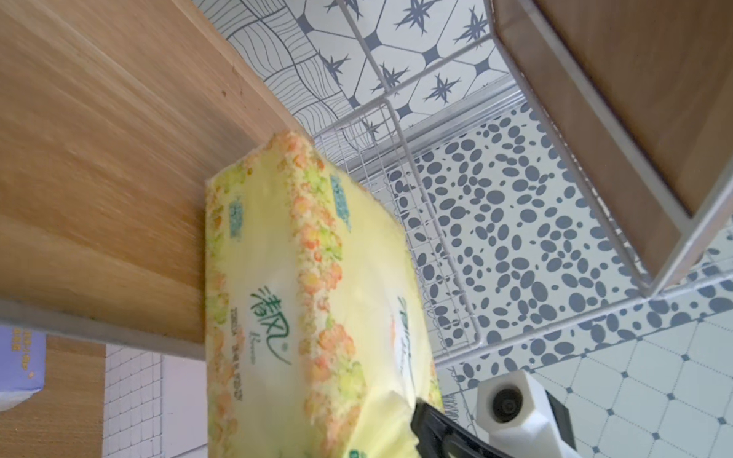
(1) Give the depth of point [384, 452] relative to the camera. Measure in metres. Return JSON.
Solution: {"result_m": 0.110}
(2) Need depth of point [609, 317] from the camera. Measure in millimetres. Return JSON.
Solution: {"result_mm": 500}
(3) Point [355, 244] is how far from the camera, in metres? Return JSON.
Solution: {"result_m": 0.141}
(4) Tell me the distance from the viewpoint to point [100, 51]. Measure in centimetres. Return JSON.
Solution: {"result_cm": 14.0}
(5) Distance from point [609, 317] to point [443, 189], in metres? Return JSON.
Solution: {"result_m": 0.256}
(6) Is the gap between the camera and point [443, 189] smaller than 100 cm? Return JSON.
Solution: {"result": true}
